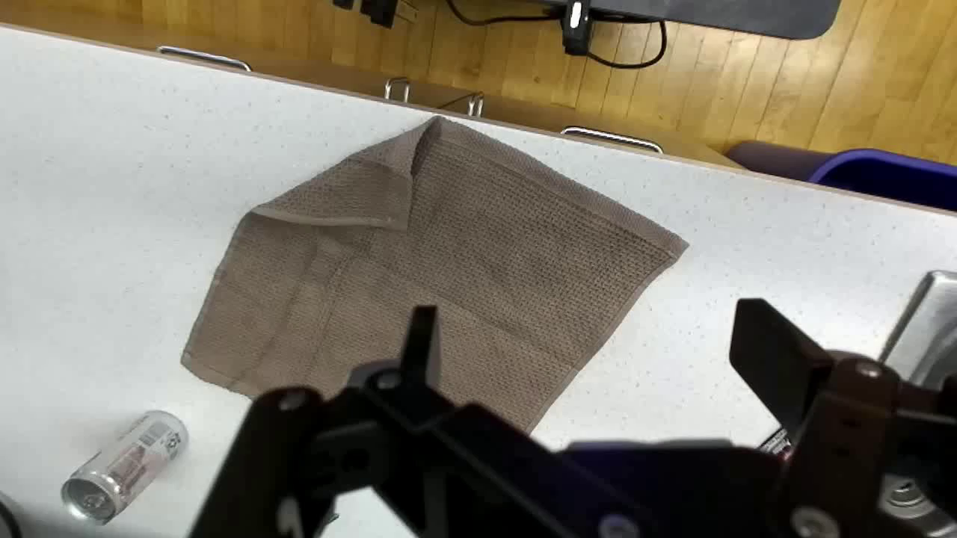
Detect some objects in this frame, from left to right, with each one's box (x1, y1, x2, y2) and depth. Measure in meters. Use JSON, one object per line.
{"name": "silver can", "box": [61, 410, 188, 525], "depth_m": 0.494}
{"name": "brown towel", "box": [182, 118, 686, 430], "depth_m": 0.480}
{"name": "dark blue plastic bin", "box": [727, 141, 957, 211], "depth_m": 0.822}

